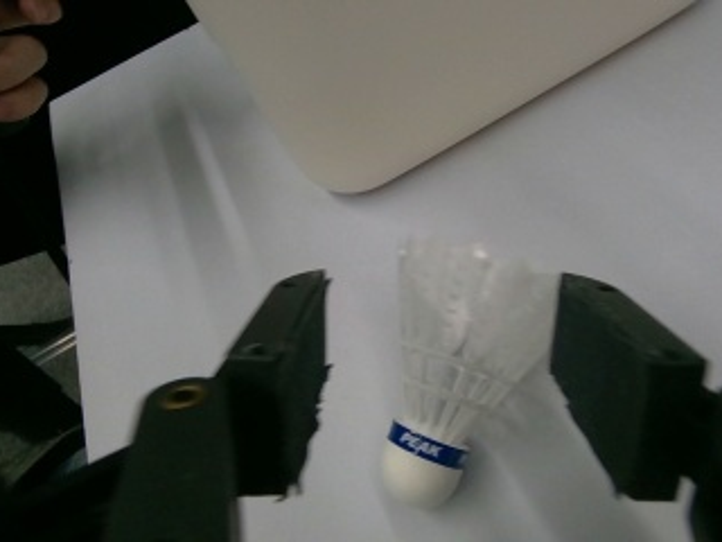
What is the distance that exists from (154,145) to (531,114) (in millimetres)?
243

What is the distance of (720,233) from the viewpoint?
174 millimetres

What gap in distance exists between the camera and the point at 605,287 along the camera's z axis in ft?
0.305

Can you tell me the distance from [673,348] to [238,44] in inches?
6.41

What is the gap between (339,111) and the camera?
197mm

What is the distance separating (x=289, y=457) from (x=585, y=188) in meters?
0.180

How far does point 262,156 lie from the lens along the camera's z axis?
0.293 m

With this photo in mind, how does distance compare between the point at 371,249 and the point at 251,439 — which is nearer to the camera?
the point at 251,439

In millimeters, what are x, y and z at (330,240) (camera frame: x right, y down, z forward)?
(-14, -15, 238)

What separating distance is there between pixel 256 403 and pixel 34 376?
48.5 cm

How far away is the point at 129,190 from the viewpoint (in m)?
0.317

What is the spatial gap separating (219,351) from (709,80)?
0.835ft

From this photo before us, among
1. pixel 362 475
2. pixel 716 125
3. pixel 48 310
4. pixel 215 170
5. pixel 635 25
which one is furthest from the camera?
pixel 48 310

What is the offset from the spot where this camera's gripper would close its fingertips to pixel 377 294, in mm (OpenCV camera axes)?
(-8, 4, 101)

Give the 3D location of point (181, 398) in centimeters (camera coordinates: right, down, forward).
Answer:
(-2.5, 1.8, 6.9)

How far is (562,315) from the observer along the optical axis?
0.326ft

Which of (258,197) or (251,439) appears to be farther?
(258,197)

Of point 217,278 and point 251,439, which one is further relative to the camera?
point 217,278

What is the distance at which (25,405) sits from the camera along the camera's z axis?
46.0 cm

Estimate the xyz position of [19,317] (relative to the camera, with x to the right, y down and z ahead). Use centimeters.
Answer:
(-88.2, 12.0, 131.9)

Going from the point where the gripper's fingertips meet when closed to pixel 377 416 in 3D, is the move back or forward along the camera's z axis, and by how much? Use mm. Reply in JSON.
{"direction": "forward", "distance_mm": 71}

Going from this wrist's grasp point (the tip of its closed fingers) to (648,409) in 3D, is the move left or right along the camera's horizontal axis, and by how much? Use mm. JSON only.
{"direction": "right", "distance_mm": 26}

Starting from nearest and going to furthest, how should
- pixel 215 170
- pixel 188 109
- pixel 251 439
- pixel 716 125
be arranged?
pixel 251 439 → pixel 716 125 → pixel 215 170 → pixel 188 109

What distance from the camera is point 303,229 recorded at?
0.817 ft

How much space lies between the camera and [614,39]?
0.224m

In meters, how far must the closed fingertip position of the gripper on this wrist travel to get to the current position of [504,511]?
0.084

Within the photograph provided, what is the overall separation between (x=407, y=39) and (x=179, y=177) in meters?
0.183
